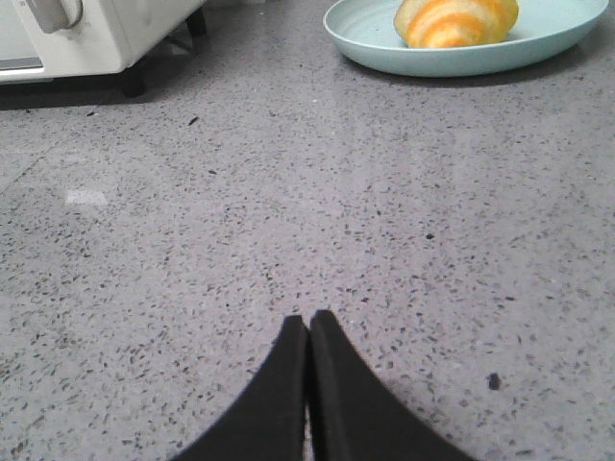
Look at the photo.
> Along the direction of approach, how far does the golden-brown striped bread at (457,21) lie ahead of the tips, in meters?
0.23m
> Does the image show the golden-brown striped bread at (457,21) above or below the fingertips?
above
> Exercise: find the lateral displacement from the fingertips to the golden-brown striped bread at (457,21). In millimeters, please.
right by 96mm
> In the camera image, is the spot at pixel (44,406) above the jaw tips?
no
